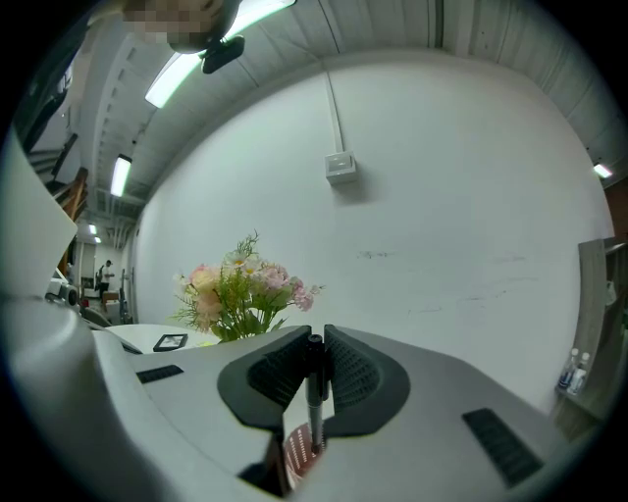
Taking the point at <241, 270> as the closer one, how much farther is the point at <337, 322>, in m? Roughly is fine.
0.17 m
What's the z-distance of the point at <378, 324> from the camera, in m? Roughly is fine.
0.34 m
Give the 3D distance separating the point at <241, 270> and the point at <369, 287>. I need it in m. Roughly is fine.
0.30 m
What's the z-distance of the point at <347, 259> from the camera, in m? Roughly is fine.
0.39 m
